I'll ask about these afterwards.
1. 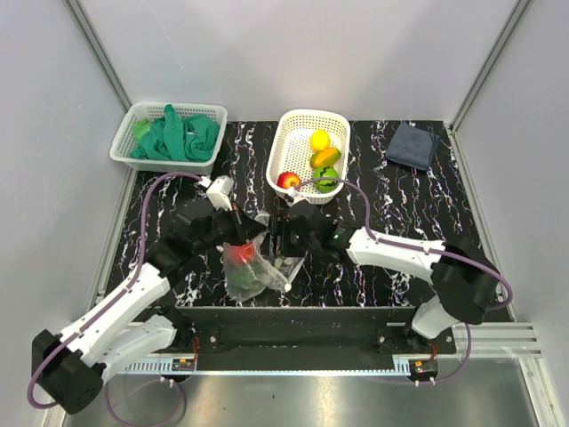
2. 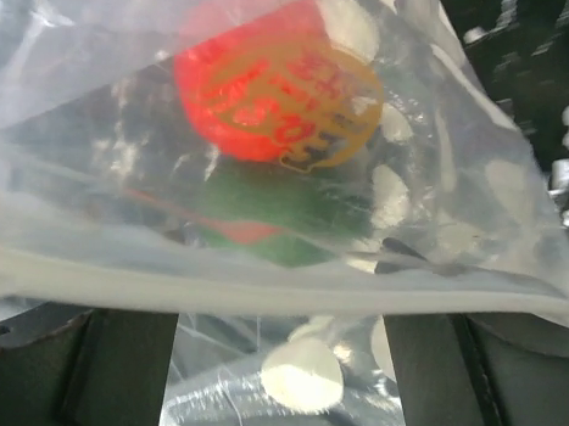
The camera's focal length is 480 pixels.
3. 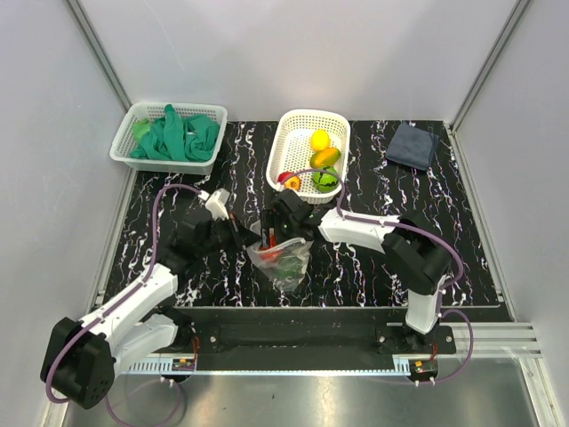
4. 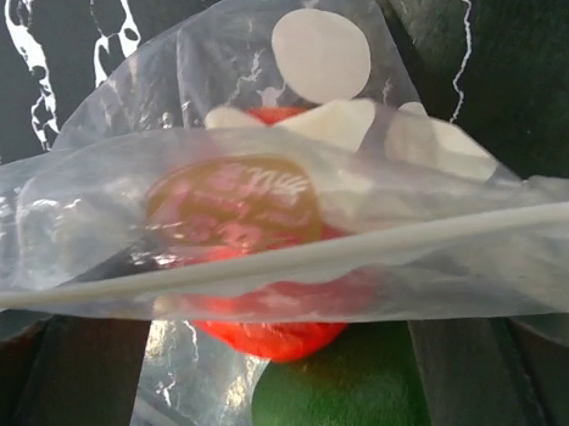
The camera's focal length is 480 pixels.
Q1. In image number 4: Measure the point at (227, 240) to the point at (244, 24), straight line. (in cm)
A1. 9.4

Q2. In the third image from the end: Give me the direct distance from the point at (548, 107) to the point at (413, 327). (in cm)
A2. 13.7

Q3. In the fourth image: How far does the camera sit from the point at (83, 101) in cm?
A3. 21.3

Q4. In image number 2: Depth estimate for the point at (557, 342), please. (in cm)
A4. 7.1

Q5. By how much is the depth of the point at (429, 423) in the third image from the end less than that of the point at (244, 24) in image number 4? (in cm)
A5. 6.3

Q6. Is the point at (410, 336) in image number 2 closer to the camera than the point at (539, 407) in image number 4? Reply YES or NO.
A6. NO

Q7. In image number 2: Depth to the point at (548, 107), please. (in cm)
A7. 19.6

